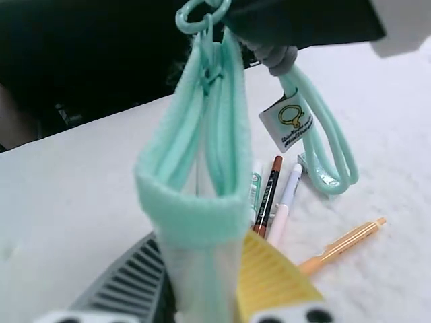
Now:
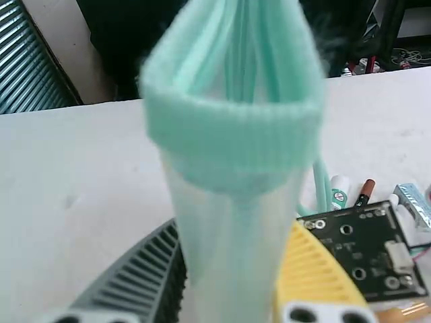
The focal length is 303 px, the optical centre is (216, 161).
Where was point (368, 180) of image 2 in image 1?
[276, 157]
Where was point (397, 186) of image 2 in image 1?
[298, 155]
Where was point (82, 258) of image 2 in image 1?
[34, 301]
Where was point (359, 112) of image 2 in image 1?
[261, 99]
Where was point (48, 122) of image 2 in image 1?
out of view
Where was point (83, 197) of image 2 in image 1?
[21, 244]
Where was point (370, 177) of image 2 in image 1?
[278, 154]
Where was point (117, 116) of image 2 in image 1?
[38, 155]
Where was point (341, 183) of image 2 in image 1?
[255, 166]
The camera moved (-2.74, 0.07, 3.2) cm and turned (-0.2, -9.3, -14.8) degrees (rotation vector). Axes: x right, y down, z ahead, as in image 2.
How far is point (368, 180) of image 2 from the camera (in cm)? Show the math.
Match in image 1: (276, 157)
Lens distortion: small
Corrected for the turn = (276, 157) rotated by (0.2, 9.3, 14.8) degrees = (328, 178)
Shift in x = 328 − 368 = -40 px
Pixels from centre = 328 − 216 = 112 px
Depth = (focal length × move right − pixels from centre × move ahead) / shift = (303 × (-2.74) − 112 × 3.2) / (-40) = (-830.22 − 358.4) / (-40) = -1188.62 / (-40) = 29.7 cm
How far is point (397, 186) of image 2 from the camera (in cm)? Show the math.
Match in image 1: (298, 155)
Lens distortion: small
Corrected for the turn = (298, 155) rotated by (0.2, 9.3, 14.8) degrees = (352, 183)
Shift in x = 352 − 397 = -45 px
Pixels from centre = 352 − 216 = 136 px
Depth = (focal length × move right − pixels from centre × move ahead) / shift = (303 × (-2.74) − 136 × 3.2) / (-45) = (-830.22 − 435.2) / (-45) = -1265.42 / (-45) = 28.1 cm
